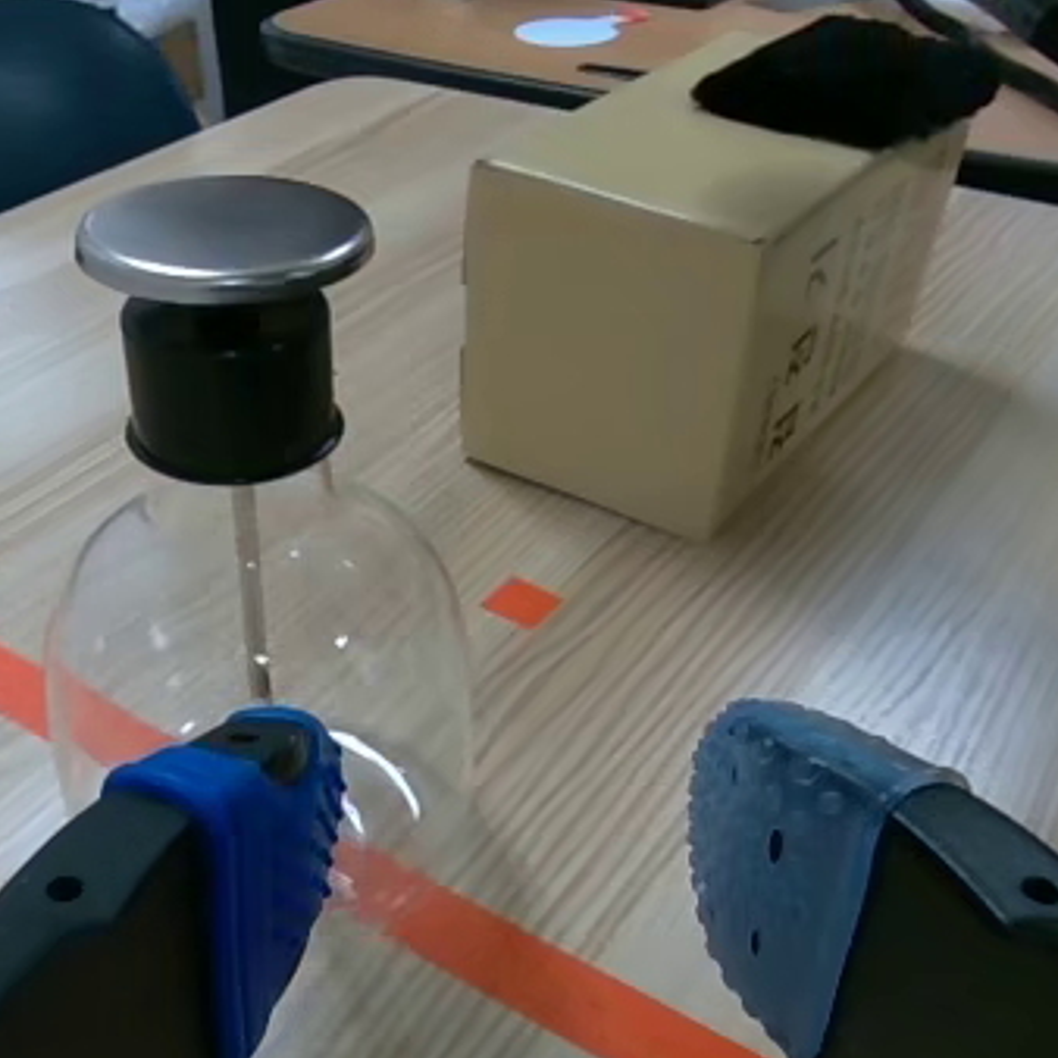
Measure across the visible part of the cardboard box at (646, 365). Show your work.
True span: about 12.5 cm
Edges: (596, 501), (736, 122)
Apparent span = sqrt((736 - 596)^2 + (501 - 122)^2) = 404 px
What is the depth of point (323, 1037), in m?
0.266
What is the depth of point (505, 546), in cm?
40.0
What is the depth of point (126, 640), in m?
0.237
